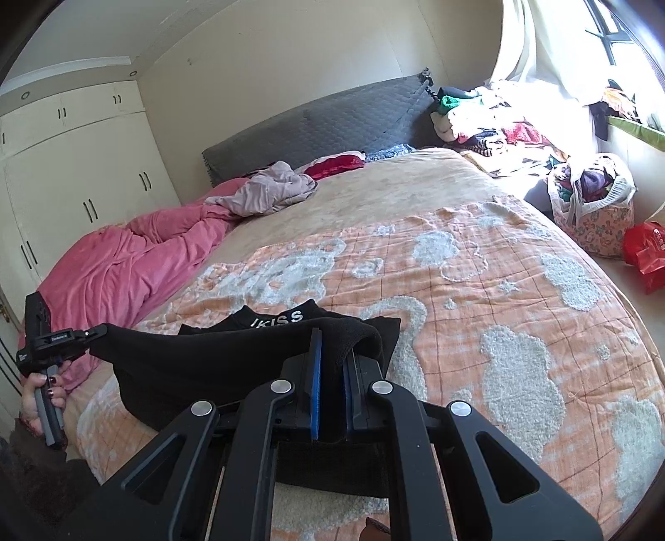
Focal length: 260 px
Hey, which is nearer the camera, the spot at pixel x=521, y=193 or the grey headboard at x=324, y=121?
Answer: the spot at pixel x=521, y=193
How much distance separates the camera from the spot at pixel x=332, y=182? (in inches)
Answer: 55.3in
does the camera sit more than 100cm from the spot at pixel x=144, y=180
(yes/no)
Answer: yes
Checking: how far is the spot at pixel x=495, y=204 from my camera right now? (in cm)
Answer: 51.2cm
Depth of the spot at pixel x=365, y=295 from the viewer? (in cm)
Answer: 40.8cm
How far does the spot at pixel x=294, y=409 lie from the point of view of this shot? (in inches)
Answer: 2.7in
